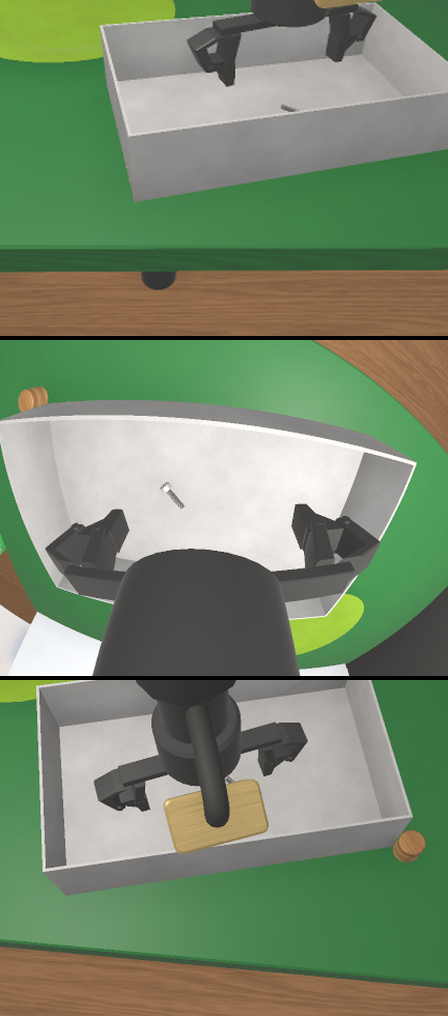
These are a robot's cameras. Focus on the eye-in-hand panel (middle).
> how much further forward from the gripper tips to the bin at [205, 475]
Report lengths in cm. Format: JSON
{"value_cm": 7}
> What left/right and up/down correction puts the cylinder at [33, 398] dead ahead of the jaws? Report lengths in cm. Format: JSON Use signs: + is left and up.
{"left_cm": 15, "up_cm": 8}
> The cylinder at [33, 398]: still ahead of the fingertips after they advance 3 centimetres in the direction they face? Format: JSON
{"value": true}
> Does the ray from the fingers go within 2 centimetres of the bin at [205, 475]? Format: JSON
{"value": true}
